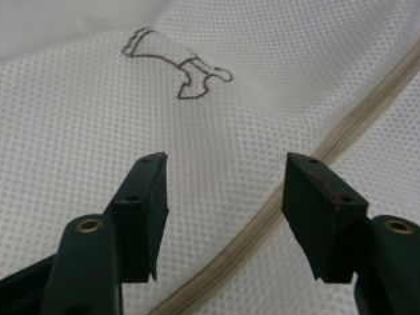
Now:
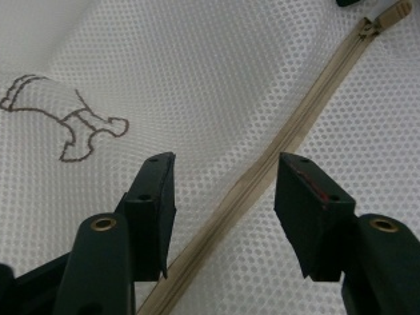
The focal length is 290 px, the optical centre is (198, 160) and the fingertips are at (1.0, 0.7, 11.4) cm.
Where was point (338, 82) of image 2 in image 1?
out of view
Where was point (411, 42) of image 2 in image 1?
out of view
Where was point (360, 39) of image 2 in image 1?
out of view
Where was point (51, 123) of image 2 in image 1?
[169, 67]
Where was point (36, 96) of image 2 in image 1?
[155, 45]
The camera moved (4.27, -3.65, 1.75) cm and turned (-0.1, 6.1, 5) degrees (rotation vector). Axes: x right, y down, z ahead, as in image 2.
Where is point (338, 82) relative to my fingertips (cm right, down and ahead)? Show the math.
Match in image 1: out of view, so can't triangulate
Estimated depth ≈ 18.0 cm
Right of the camera = (x - centre x) * depth / focal length = (338 - 198) * 18.0 / 290 = 8.7 cm
Down from the camera = (y - centre y) * depth / focal length = (82 - 160) * 18.0 / 290 = -4.8 cm
Offset = (right, down, depth) - fingertips = (8.7, -4.8, 18.0) - (1.0, 0.7, 11.4) = (7.7, -5.5, 6.6) cm
Would the fingertips close on that exact spot? no
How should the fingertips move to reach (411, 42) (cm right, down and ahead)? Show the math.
Match in image 1: out of view, so can't triangulate
Estimated depth ≈ 18.1 cm
Right of the camera ≈ 13.4 cm
Down from the camera ≈ -7.5 cm
Offset = (right, down, depth) - fingertips = (13.4, -7.5, 18.1) - (1.0, 0.7, 11.4) = (12.4, -8.2, 6.7) cm
Would the fingertips close on that exact spot? no
